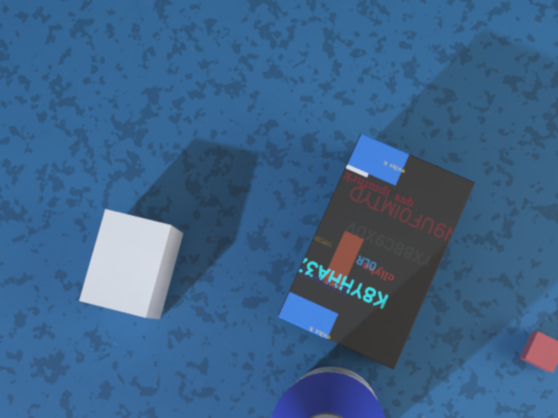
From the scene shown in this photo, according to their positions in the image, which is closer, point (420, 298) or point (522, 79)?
point (420, 298)

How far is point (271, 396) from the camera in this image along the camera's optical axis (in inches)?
24.23

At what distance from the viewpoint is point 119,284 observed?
590mm

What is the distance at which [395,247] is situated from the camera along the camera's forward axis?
1.831ft

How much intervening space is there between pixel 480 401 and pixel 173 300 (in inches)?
9.05

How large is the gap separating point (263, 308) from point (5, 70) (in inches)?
10.56

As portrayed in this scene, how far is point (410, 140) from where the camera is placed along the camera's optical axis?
635 mm

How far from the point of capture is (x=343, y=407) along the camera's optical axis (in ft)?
1.480

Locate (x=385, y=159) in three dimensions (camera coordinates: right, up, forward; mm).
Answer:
(70, 32, 567)

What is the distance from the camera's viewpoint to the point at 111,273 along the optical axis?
0.591m

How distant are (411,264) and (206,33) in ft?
0.796

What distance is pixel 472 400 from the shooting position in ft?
1.983

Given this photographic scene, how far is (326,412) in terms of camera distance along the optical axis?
1.457ft

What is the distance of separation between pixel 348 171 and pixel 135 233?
15.1 cm

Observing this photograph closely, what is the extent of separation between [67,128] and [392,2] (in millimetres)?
262

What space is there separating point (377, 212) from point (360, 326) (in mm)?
75

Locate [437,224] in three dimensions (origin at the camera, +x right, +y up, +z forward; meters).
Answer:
(0.102, -0.010, 0.558)

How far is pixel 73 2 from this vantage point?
671 mm

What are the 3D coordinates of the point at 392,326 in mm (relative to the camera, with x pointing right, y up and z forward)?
(73, -75, 551)
